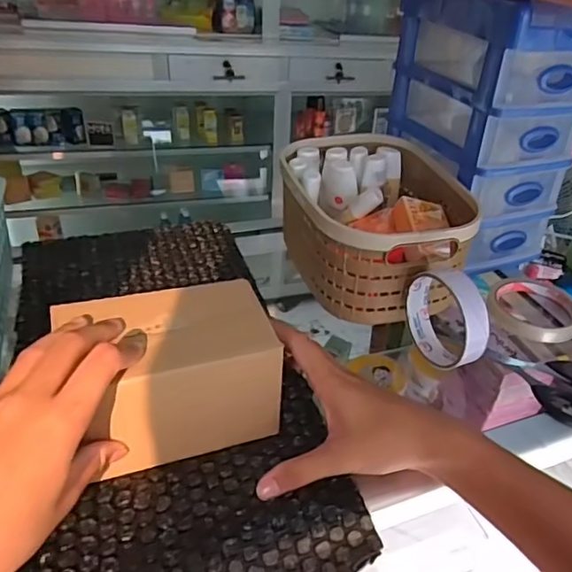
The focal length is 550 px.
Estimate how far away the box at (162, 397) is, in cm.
37.2
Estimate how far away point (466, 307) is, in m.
0.449
